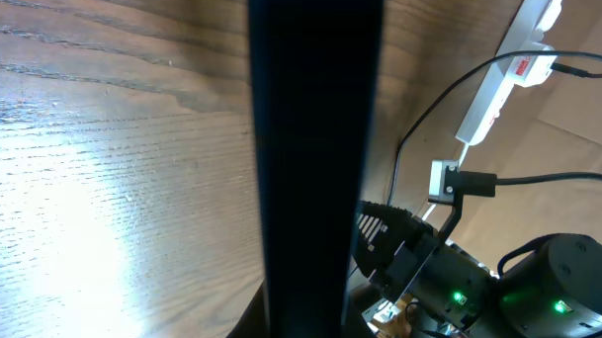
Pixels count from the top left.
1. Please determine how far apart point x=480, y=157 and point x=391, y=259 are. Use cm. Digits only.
45.9
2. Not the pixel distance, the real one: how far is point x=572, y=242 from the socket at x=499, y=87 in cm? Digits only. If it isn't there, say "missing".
26.3
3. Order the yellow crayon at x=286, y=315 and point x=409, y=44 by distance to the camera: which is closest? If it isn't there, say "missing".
missing
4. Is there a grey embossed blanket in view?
Nope.
